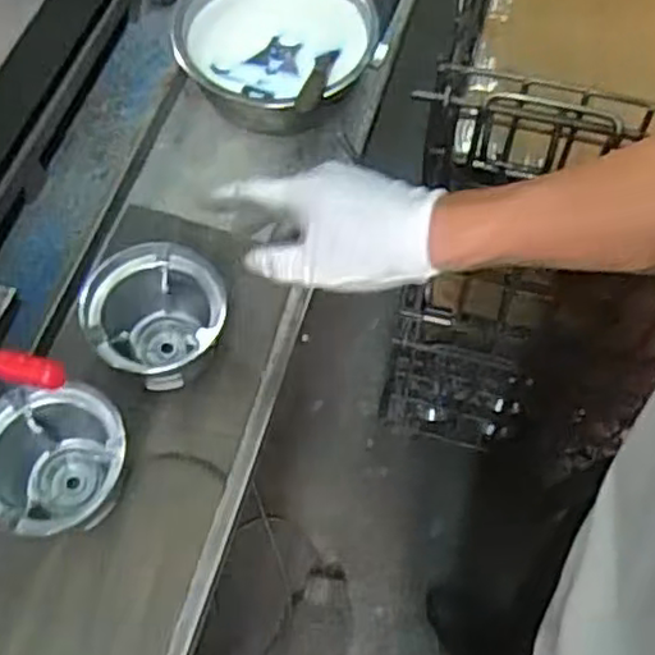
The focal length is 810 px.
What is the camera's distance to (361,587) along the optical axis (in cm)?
130.0

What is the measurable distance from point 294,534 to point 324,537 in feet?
0.157

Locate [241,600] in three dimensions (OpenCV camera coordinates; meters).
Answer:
(-0.130, 0.407, 1.252)

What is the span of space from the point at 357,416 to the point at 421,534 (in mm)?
222

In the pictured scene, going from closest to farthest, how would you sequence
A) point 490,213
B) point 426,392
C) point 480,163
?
point 490,213, point 480,163, point 426,392

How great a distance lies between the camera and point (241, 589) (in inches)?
49.53

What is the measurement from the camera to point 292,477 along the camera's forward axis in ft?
4.489

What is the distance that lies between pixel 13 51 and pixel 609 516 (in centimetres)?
57.0

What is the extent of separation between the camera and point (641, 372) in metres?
0.930

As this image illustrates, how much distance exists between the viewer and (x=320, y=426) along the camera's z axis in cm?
141.8

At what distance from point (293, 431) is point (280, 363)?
0.814m

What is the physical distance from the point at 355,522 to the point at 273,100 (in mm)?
866

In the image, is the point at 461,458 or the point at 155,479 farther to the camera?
the point at 461,458

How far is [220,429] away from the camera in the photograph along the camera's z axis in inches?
23.13

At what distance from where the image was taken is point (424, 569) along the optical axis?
1319mm

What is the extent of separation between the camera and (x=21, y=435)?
0.552 metres

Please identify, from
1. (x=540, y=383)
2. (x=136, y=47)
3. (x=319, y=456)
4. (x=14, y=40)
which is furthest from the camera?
(x=319, y=456)

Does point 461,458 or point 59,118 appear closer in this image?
point 59,118

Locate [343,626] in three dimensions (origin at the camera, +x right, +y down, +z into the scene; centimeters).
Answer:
(2.4, 45.0, 127.2)

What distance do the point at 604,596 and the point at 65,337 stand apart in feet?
1.309

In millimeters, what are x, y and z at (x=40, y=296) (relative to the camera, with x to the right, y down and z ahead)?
(-245, -28, 690)

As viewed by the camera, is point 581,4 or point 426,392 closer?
point 581,4

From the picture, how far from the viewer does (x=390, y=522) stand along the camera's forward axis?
135.5 cm
